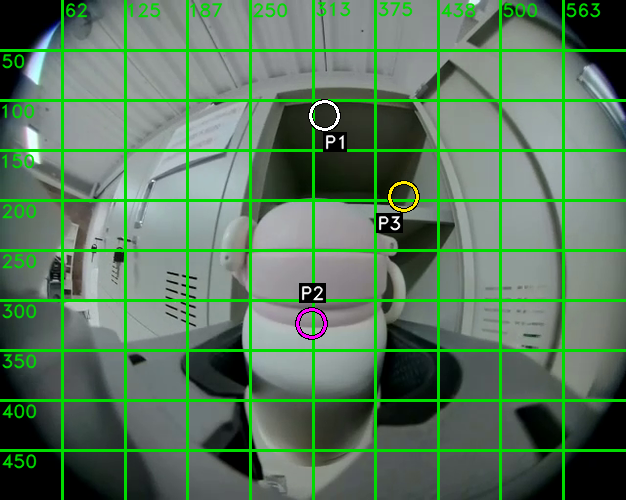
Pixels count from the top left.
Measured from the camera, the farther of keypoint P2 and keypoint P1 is keypoint P1.
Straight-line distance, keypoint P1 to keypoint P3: 273 millimetres.
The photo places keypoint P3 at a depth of 345 millimetres.
